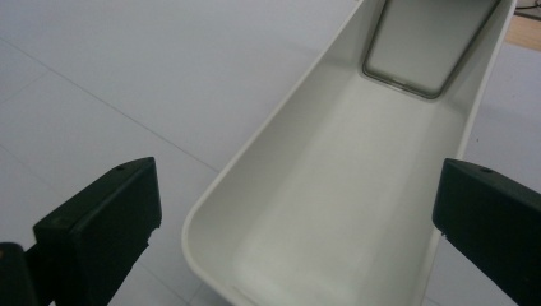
From the camera, how far is the surface at x=266, y=204?
a) 9 in b) 15 in
a
how far behind the surface at x=221, y=191, depth-wise, is the surface at x=156, y=98?
a) 6 in b) 4 in
a
Let me know the depth of the surface at x=140, y=59.
a) 25 in b) 13 in c) 7 in d) 3 in
b
Find the distance between the surface at x=486, y=133 and the camera.
a) 10 in b) 48 in c) 22 in
a
Roughly how far is the surface at x=486, y=133 from the surface at x=156, y=98 in the actual scene?
a) 26 in b) 13 in
b
Which is the closer of the two, the surface at x=479, y=125 or the surface at x=332, y=72?
a) the surface at x=479, y=125 b) the surface at x=332, y=72
b
